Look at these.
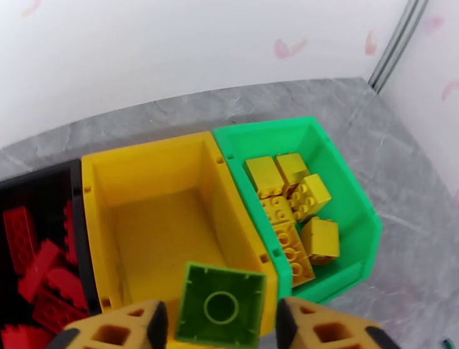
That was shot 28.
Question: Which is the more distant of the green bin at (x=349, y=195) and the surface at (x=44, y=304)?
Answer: The green bin at (x=349, y=195).

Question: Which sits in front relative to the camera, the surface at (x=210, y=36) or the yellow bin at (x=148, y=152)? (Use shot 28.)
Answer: The yellow bin at (x=148, y=152).

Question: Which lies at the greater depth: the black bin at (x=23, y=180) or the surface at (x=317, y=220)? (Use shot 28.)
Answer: The surface at (x=317, y=220).

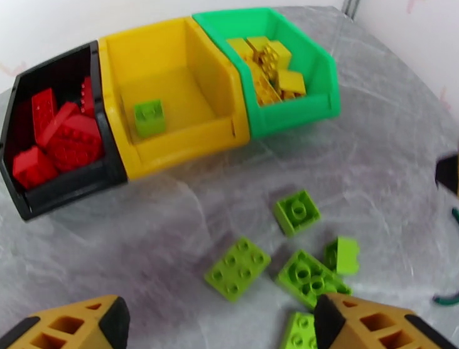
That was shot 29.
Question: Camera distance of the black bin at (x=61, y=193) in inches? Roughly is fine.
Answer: 8 in.

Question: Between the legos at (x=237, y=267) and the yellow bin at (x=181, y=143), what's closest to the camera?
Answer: The legos.

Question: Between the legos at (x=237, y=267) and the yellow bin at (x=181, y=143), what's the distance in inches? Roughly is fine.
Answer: 5 in.

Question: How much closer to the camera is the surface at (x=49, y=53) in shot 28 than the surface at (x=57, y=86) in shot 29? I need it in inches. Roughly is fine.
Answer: 2 in.

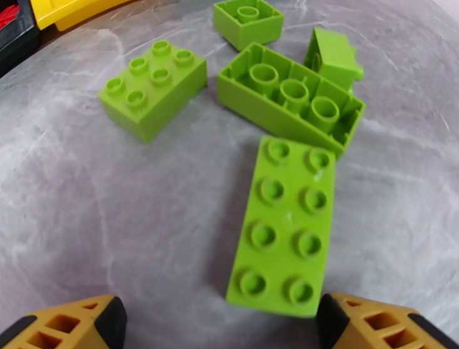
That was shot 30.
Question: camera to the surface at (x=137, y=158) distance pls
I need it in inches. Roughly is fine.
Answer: 5 in.

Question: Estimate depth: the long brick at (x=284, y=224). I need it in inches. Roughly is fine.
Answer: 3 in.

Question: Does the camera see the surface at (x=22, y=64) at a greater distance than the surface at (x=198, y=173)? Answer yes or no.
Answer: Yes.

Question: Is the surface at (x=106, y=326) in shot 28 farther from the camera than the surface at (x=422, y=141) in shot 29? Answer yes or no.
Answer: No.

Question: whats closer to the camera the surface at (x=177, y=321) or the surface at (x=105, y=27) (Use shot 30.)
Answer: The surface at (x=177, y=321).

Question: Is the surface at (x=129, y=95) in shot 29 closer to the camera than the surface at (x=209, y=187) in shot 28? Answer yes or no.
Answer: No.

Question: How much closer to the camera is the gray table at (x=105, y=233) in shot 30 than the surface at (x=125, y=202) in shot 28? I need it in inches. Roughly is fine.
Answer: 6 in.

